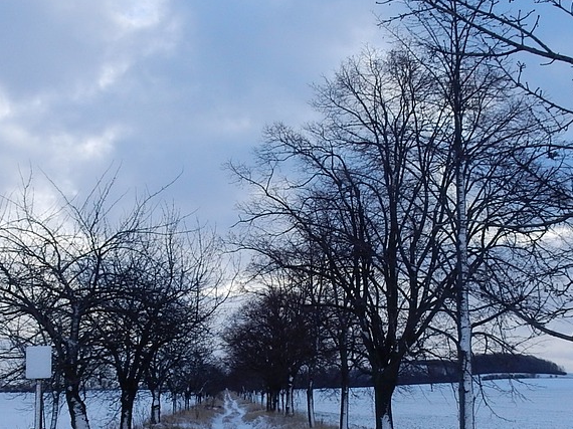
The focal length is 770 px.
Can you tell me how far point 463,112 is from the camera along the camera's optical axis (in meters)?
14.4

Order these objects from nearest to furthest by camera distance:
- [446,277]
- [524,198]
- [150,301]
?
[524,198]
[446,277]
[150,301]

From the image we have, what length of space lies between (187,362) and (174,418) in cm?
1081

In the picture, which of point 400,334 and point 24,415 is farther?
point 24,415

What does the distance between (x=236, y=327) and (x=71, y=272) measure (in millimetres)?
30975

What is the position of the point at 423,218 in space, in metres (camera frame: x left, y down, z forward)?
(-3.09, 0.10, 17.09)

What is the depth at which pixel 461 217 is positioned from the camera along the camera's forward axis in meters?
13.7

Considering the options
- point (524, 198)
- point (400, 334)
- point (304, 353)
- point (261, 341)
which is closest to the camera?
point (524, 198)

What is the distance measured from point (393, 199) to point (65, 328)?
8.18 metres

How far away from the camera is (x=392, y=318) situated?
20.0 metres

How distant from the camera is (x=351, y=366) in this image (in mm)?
24075

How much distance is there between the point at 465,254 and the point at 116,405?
19.7 meters

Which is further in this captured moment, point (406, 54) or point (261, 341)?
point (261, 341)

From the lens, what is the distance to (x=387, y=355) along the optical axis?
2016cm

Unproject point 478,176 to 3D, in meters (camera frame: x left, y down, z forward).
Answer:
(-3.26, -0.64, 12.92)

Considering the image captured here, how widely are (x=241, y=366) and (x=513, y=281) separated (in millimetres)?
45466

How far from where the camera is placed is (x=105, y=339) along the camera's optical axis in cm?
1852

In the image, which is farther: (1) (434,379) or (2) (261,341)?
(2) (261,341)

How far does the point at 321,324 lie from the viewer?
2482cm

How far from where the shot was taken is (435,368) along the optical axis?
842 inches

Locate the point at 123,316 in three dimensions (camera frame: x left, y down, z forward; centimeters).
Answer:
(404, 256, 1917)

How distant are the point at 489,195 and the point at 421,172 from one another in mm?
2478

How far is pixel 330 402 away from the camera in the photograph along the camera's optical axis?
2795 inches
